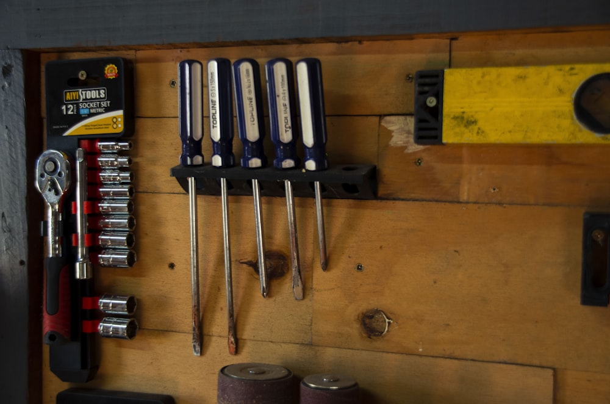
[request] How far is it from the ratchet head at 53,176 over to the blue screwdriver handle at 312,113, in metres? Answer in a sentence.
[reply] Measured in 3D, the distance from the ratchet head at 53,176 to the blue screwdriver handle at 312,113 is 0.268 m.
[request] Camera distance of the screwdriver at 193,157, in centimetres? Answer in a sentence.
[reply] The distance from the camera to the screwdriver at 193,157 is 86.5 cm.
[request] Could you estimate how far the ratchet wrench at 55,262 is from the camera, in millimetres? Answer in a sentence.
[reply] The distance from the camera to the ratchet wrench at 55,262 is 909 mm.
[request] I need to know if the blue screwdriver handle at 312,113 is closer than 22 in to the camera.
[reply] no
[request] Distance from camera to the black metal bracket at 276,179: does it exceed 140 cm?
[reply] no
